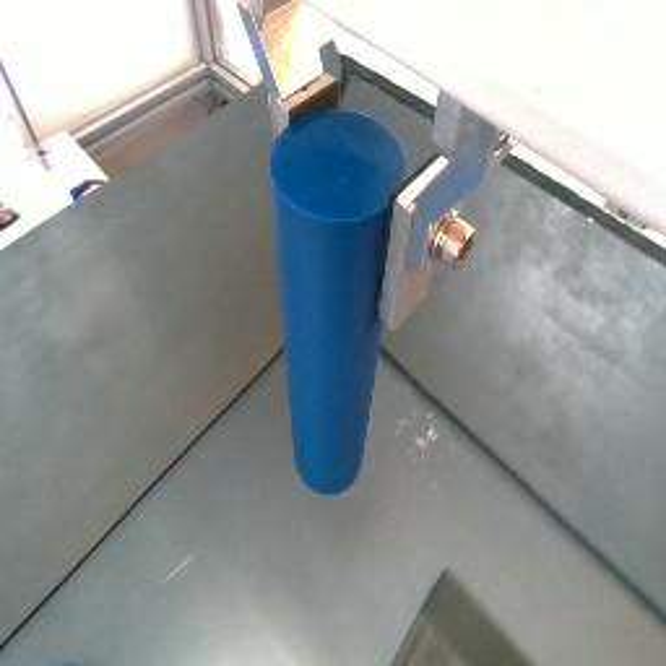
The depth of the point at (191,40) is 85.4 cm.
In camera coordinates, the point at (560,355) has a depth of 39.9 cm.
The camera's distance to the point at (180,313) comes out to 42.1 cm.
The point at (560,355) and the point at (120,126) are 77.9 cm apart.
